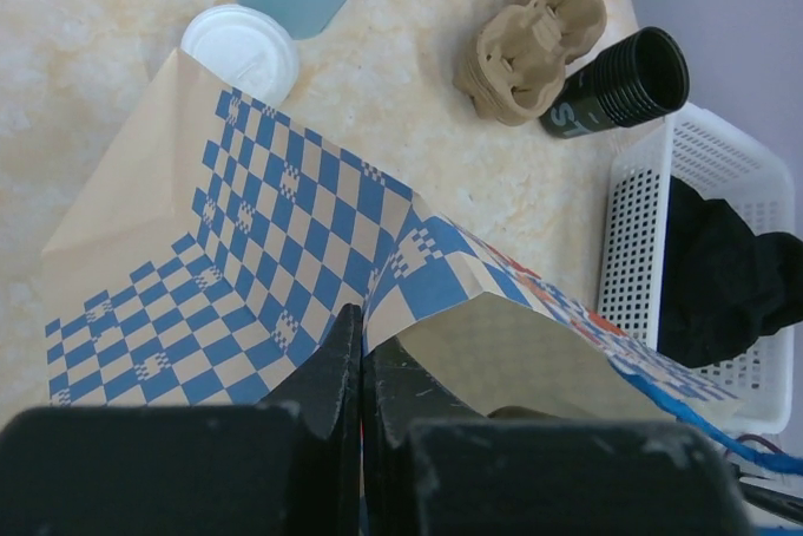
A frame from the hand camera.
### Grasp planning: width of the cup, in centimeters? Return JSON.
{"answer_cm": 7.9}

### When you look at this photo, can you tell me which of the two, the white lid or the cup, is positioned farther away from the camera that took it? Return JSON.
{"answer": "cup"}

